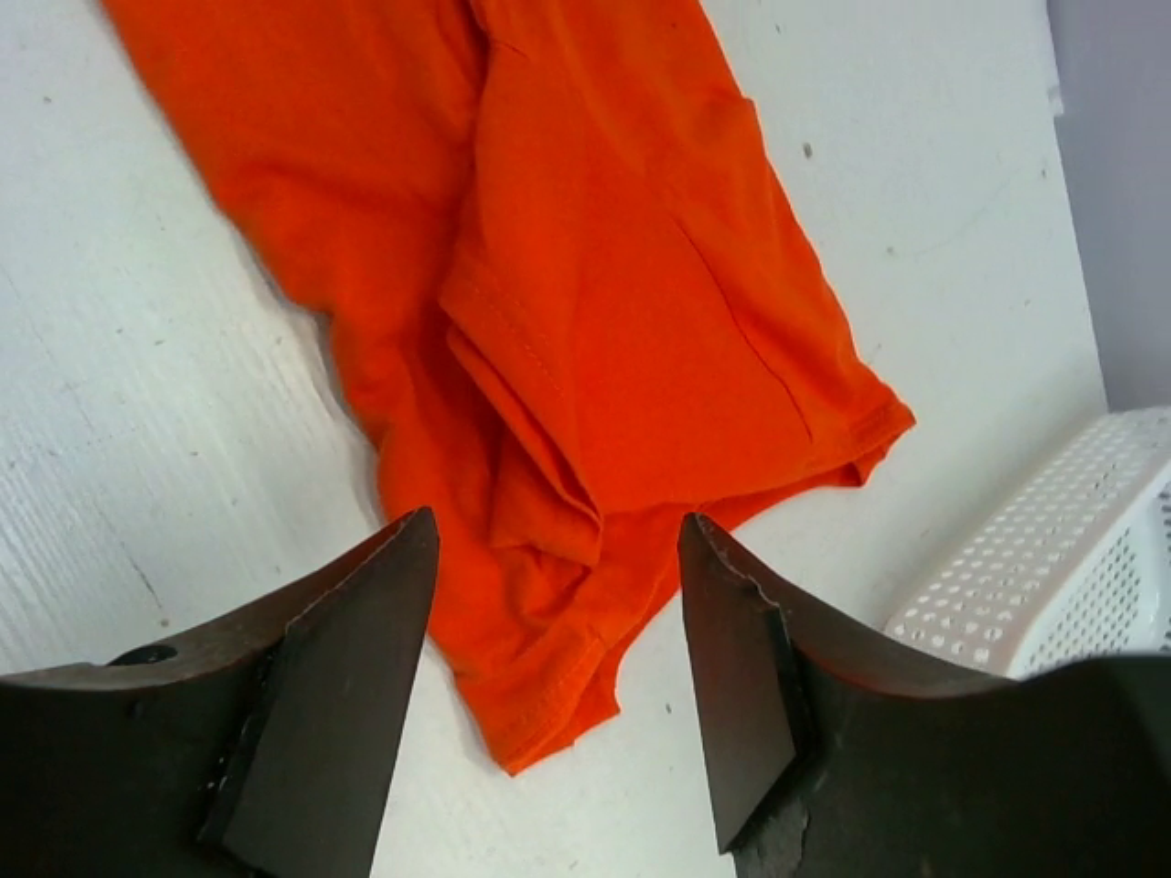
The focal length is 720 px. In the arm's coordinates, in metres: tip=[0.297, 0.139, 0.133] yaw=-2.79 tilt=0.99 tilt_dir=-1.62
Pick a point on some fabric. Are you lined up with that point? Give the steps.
Fabric: pixel (526, 202)
Where the gripper would land if lowered vertically: (406, 496)
Offset right in the image ≈ 0.028 m
Offset up in the image ≈ 0.094 m
Image right, in the arm's axes = (cos(yaw), sin(yaw)) = (cos(-2.79), sin(-2.79)) = (-0.939, -0.344)
Image up, in the arm's axes = (-sin(yaw), cos(yaw)) = (0.344, -0.939)
Move = offset right × image right + offset up × image up = 0.028 × (-0.939, -0.344) + 0.094 × (0.344, -0.939) = (0.006, -0.098) m
Goal = tip + move = (0.297, 0.139) + (0.006, -0.098) = (0.303, 0.041) m
Distance to move = √(0.006² + (-0.098)²) = 0.098 m
Lined up (within 0.02 m)? 0.098 ≥ 0.02, so no
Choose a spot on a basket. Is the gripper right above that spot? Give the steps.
Basket: pixel (1063, 577)
Where the gripper would land if lowered vertically: (406, 496)
Offset right in the image ≈ 0.279 m
Offset up in the image ≈ -0.042 m
Image right, in the arm's axes = (cos(yaw), sin(yaw)) = (cos(-2.79), sin(-2.79)) = (-0.939, -0.344)
Image up, in the arm's axes = (-sin(yaw), cos(yaw)) = (0.344, -0.939)
Move = offset right × image right + offset up × image up = 0.279 × (-0.939, -0.344) + (-0.042) × (0.344, -0.939) = (-0.276, -0.057) m
Goal = tip + move = (0.297, 0.139) + (-0.276, -0.057) = (0.021, 0.082) m
Distance to move = √((-0.276)² + (-0.057)²) = 0.282 m
Lined up (within 0.02 m)? 0.282 ≥ 0.02, so no
